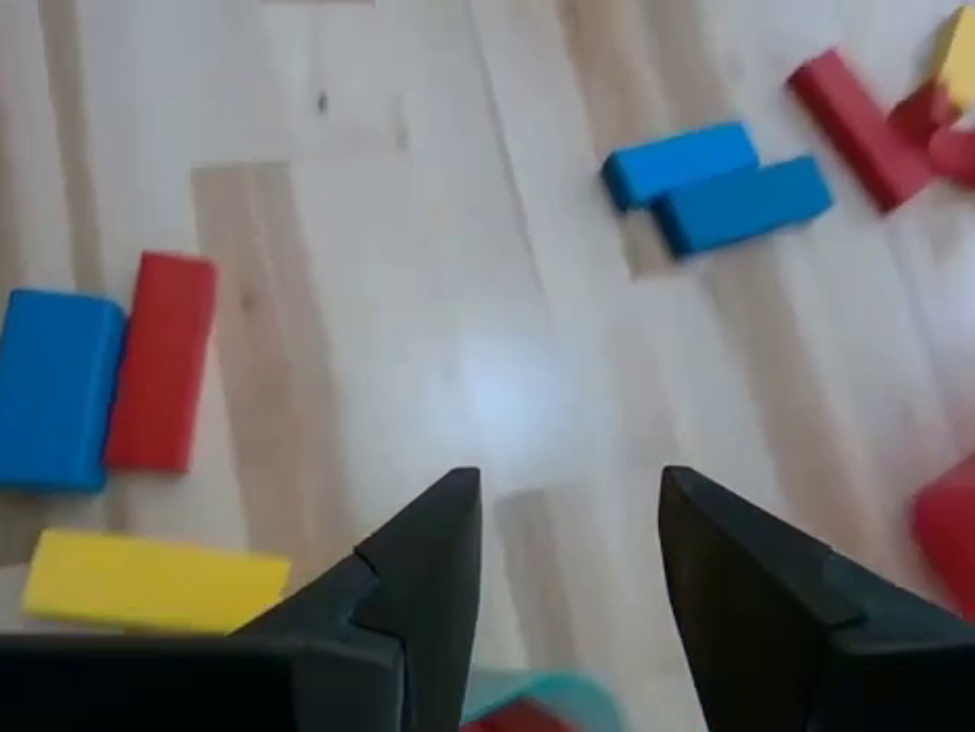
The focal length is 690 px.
**Question:** Which side of the yellow block near <969, 38> is its far side from the gripper, right or left, as the camera sees it?
**Answer:** right

**Question:** A point one quarter of the way from the yellow block near <969, 38> toward the blue block near <38, 447> lies on which side of the yellow block near <969, 38>, left or right?
**Answer:** left

**Question:** If something struck the blue block near <38, 447> on its left as seen in the photo, would the blue block near <38, 447> move toward the middle or the edge of the frame?
**Answer:** the middle

**Question:** Measuring the gap starting at the gripper and ending at the red block near <149, 441>, which direction would the ruler point, from the camera's view, left or right?
**Answer:** left

**Question:** If the red block near <149, 441> were pushed a little toward the left edge of the frame, would it get farther from the centre?
**Answer:** yes

